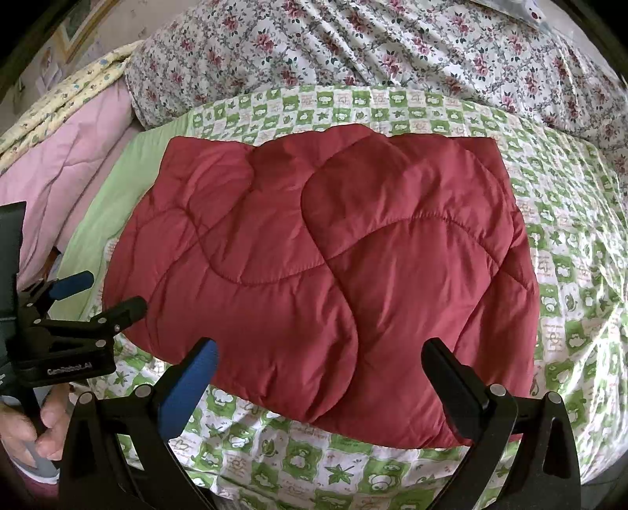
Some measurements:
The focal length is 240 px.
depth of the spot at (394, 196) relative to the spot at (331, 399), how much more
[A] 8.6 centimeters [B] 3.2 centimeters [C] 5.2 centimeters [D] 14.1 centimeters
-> B
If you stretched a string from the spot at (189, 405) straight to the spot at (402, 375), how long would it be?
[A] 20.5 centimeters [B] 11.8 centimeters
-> B
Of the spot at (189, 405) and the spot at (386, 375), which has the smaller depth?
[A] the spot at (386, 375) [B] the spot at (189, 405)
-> B
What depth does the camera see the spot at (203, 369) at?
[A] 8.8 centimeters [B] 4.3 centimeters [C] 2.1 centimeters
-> A
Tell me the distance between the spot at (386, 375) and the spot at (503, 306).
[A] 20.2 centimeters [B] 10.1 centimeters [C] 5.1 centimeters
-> B
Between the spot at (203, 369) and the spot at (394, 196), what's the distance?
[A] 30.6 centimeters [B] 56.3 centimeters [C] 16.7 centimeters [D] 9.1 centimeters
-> C
